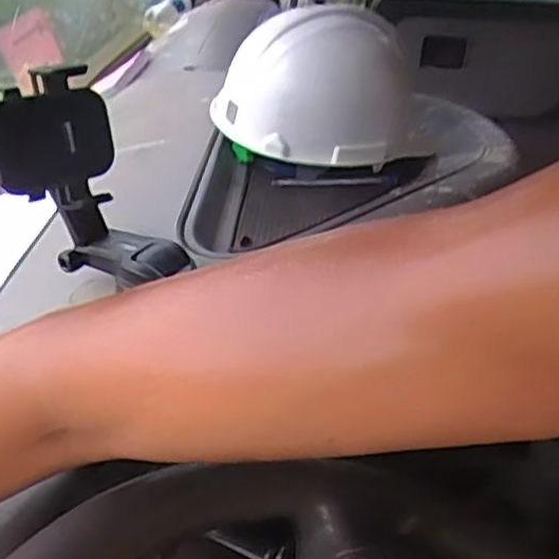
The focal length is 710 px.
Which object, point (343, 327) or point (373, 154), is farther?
point (373, 154)

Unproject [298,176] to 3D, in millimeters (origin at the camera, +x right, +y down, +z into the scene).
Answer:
(21, -114, 803)

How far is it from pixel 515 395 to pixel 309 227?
530 mm

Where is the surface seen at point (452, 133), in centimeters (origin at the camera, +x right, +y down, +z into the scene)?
(22.5, -18.9, 94.9)

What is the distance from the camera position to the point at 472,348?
0.214 m

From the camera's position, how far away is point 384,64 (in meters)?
0.890

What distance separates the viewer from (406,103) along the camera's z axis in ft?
3.187

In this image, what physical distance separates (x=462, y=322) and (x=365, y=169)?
606 millimetres

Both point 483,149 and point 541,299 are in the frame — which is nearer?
point 541,299

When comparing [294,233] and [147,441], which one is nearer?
[147,441]

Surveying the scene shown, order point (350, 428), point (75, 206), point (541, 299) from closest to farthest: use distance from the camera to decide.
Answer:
1. point (541, 299)
2. point (350, 428)
3. point (75, 206)

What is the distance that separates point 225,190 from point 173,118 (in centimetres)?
22.7

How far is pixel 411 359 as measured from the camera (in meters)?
0.225

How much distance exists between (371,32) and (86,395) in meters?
0.679

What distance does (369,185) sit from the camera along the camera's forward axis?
0.817m

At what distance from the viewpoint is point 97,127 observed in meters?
0.541

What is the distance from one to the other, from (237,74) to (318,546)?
58.7 cm

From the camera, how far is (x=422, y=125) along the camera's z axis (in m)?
1.003

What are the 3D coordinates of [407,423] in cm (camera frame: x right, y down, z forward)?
(4.0, 4.5, 22.5)

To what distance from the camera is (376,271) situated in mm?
246

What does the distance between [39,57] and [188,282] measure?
1315mm

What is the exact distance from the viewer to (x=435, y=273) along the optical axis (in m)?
0.233

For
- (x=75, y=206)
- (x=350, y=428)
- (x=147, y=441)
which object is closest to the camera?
(x=350, y=428)
